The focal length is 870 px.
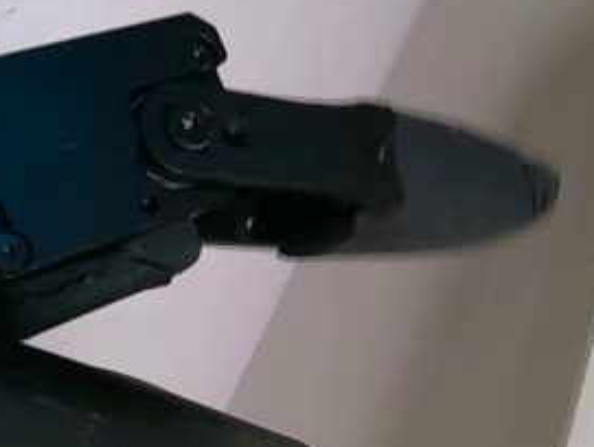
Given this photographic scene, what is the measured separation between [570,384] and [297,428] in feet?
0.801

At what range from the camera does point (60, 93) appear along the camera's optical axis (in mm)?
86

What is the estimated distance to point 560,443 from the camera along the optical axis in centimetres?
70.8

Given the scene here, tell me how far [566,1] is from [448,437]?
496mm

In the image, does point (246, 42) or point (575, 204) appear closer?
point (246, 42)

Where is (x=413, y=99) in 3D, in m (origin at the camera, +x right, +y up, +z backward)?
(0.118, 0.127, -0.894)

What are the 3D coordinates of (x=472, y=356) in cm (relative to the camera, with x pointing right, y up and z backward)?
(15.7, -12.0, -78.6)

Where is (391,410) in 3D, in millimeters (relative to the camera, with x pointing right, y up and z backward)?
(82, -166, -763)

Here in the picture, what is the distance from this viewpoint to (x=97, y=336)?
471 mm

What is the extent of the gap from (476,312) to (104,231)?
0.745 m

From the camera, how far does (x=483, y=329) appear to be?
31.38 inches

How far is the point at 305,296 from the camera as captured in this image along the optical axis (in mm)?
802

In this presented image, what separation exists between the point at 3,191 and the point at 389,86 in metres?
0.843

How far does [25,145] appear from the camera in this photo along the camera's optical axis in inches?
3.25

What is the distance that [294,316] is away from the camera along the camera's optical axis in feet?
2.605

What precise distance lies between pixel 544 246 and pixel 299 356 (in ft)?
0.848

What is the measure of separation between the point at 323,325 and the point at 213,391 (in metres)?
0.147

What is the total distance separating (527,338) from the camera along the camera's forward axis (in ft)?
2.601

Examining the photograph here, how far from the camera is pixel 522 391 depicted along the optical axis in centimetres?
77.2
